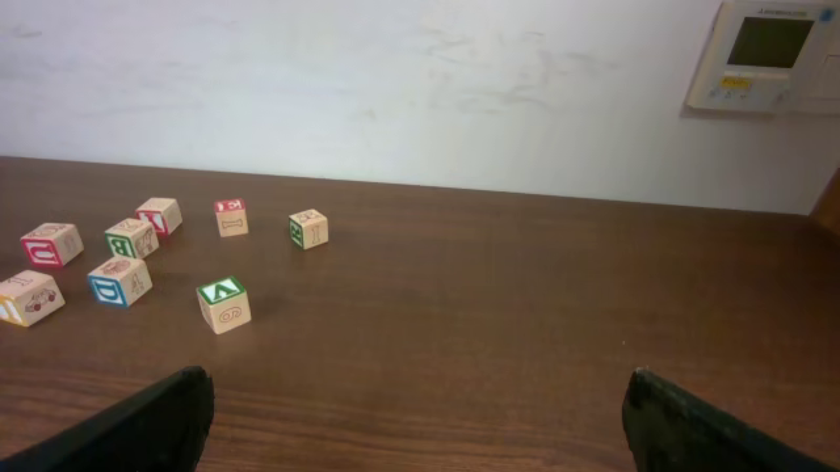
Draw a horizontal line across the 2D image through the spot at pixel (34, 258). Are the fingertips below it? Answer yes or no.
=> Yes
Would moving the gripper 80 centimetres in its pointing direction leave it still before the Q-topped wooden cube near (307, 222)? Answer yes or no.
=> No
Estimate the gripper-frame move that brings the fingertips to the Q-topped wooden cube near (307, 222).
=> Left by 11.7 centimetres / down by 10.3 centimetres / forward by 34.1 centimetres
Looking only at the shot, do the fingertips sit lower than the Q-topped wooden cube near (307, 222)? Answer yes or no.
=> Yes
